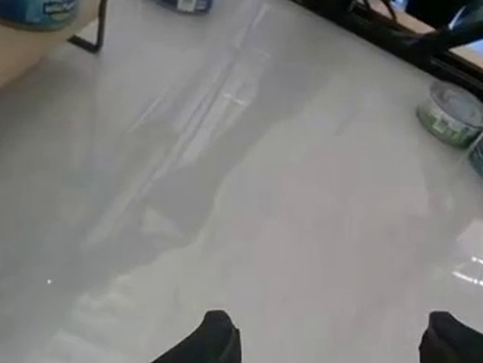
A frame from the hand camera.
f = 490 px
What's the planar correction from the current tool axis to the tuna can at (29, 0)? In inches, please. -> 7.5 to the left; 4.2 up
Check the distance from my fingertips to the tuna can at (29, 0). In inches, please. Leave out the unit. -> 14.2
